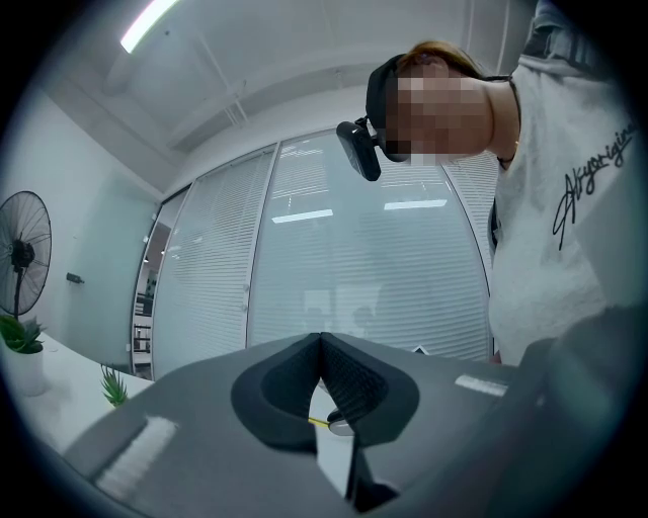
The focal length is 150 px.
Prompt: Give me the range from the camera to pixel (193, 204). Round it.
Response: Approx. 112 centimetres.

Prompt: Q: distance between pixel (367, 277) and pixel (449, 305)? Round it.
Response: Approx. 35 centimetres.

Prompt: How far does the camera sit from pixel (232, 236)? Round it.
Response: Approx. 85 centimetres.

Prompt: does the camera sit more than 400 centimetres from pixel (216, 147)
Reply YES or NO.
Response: NO.

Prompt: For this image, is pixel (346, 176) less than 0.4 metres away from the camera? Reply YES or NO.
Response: NO.

